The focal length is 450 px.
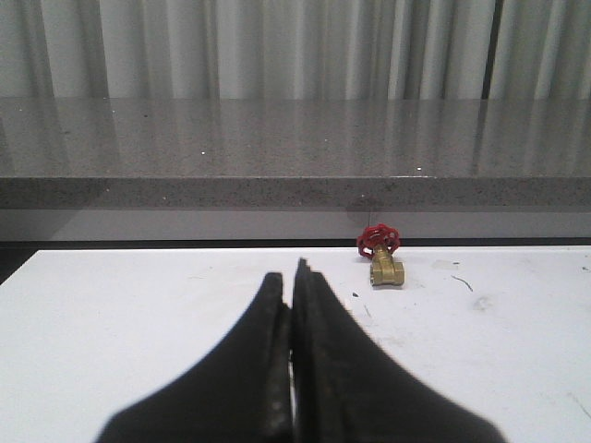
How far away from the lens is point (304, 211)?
0.57m

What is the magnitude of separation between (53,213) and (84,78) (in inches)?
27.27

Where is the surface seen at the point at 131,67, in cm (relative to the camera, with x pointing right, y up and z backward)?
(-40.3, 32.6, -111.7)

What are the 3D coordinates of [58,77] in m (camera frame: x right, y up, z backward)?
(-0.580, 0.303, -1.116)

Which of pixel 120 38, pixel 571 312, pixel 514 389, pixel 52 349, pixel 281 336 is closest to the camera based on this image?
pixel 281 336

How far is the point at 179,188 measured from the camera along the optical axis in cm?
55.9

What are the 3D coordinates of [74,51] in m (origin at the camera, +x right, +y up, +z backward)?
(-0.538, 0.364, -1.109)

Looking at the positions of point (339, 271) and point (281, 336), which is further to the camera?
point (339, 271)

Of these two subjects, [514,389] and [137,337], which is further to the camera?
[137,337]

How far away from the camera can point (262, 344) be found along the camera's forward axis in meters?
0.09

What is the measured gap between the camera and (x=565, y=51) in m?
1.15

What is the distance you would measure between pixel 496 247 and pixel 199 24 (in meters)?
0.88

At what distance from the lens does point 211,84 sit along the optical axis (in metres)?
1.18

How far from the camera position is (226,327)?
42.8 cm

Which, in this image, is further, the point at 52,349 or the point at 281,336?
the point at 52,349

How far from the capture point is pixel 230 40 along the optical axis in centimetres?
109.6

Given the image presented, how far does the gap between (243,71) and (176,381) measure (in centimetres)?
111.8

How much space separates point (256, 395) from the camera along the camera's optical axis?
6.6 centimetres

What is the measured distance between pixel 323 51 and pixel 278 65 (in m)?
0.12

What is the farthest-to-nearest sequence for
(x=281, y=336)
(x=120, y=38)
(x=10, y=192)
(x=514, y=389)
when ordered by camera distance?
(x=120, y=38) > (x=10, y=192) > (x=514, y=389) > (x=281, y=336)

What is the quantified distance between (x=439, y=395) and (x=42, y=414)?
0.36 metres

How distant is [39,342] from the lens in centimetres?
40.6

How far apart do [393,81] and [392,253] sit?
705 mm
